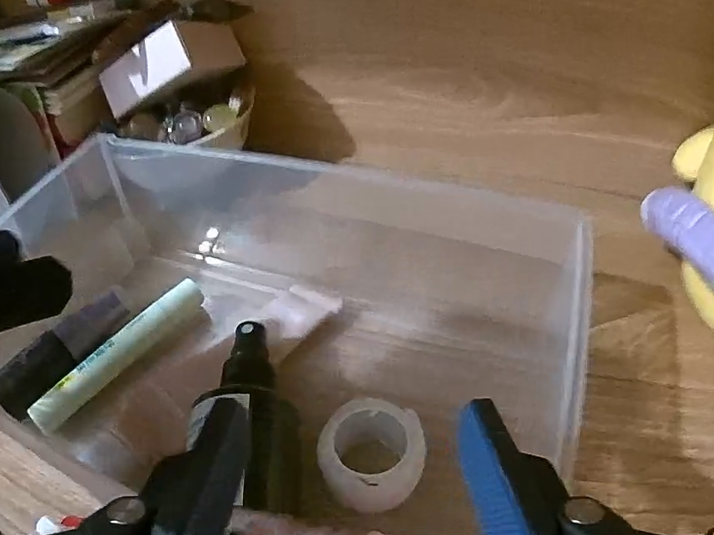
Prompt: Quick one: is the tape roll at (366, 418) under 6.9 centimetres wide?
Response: yep

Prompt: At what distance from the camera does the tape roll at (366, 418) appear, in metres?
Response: 0.185 metres

